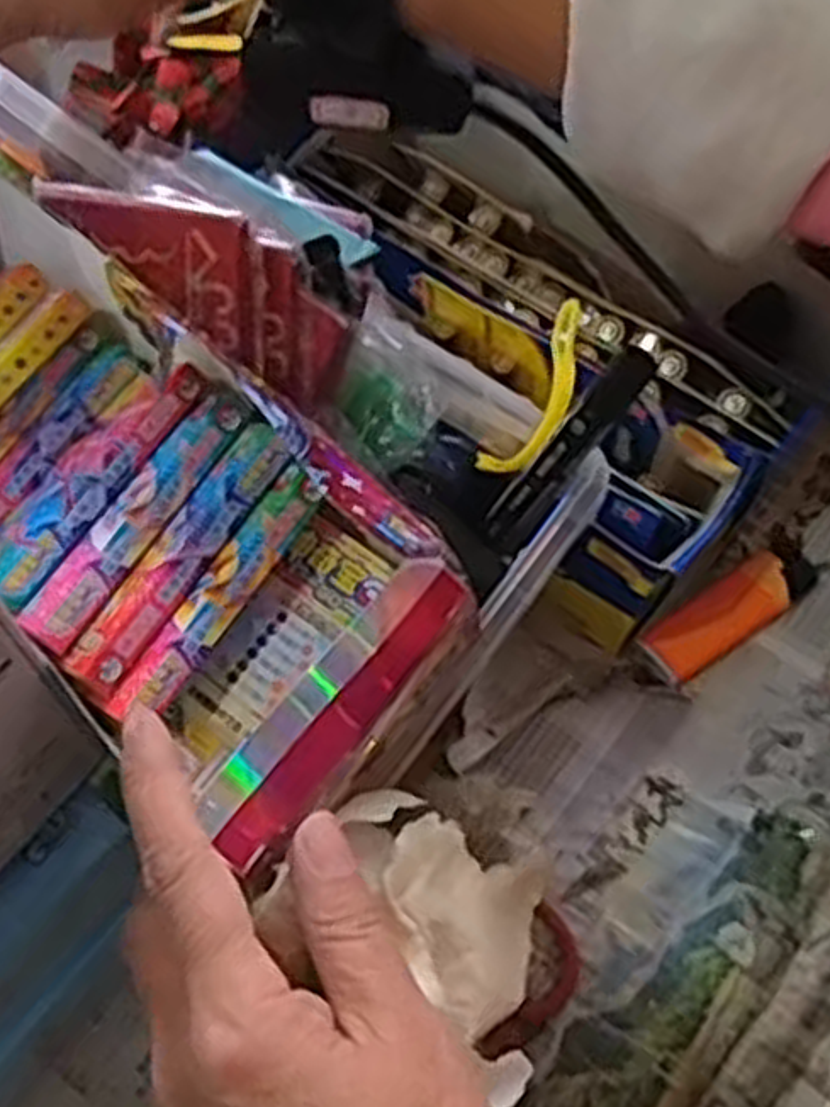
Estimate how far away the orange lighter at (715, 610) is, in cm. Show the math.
Edge pixels: (652, 667), (806, 559)
True size ≈ 7.9 cm
Size in pixels = sqrt((806 - 652)^2 + (667 - 559)^2) = 188 px
Focal length ≈ 1200 px
Distance from the camera = focal length * true size / size in pixels = 1200 * 7.9 / 188 = 50.4 cm
